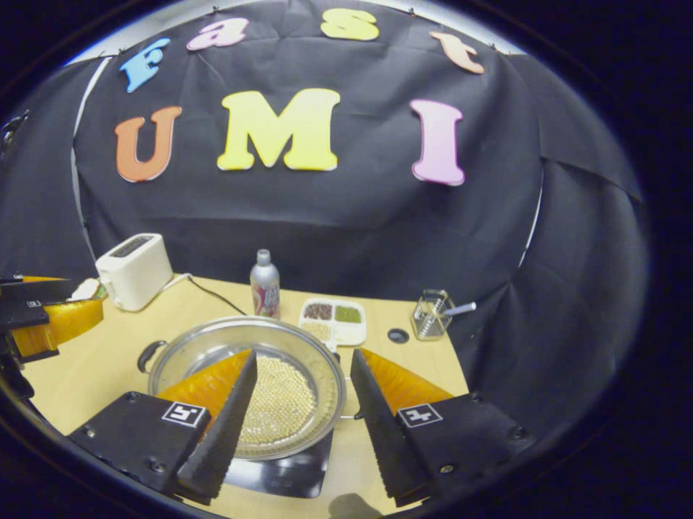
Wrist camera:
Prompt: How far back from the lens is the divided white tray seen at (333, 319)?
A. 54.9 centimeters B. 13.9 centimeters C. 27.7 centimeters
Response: A

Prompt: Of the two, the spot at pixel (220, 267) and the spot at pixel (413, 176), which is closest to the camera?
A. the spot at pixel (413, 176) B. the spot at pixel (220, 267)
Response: A

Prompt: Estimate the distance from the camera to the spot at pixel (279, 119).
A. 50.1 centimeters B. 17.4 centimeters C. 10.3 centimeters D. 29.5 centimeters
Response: A

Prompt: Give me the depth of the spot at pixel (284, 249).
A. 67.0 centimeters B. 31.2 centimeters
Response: A

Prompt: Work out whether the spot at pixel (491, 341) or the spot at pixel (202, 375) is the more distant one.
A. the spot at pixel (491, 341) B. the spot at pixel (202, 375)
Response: A

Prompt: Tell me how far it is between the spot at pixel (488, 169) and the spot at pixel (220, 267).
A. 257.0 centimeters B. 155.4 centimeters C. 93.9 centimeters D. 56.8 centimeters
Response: C

